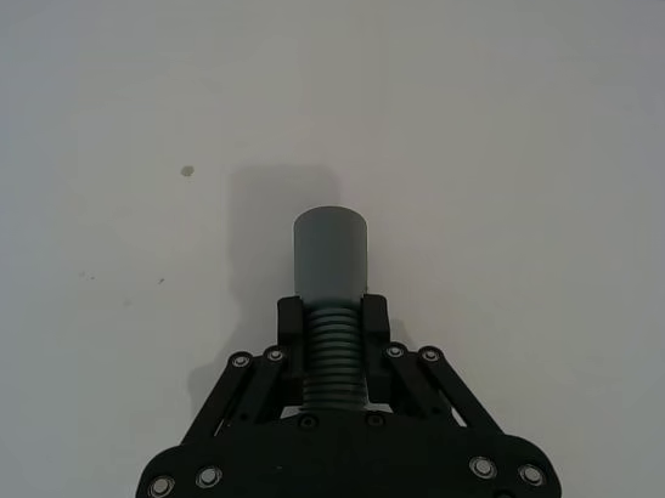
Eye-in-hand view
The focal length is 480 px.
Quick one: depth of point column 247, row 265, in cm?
19 cm
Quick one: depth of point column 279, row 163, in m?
0.21 m
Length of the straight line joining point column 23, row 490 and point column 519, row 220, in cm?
22 cm
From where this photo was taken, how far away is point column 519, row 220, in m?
0.21 m
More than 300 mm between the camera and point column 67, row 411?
No
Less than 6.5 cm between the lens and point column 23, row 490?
No
